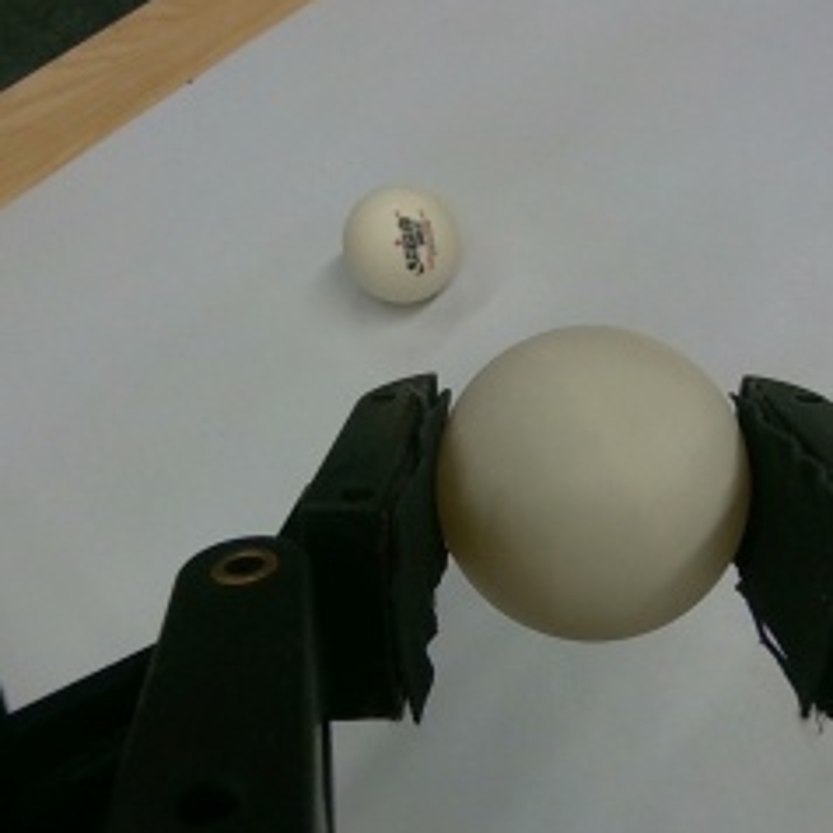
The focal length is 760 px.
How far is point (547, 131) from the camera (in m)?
0.316
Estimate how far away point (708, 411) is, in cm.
9.3
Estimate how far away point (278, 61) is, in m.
0.345
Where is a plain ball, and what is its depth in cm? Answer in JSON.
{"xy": [593, 481], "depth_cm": 8.5}
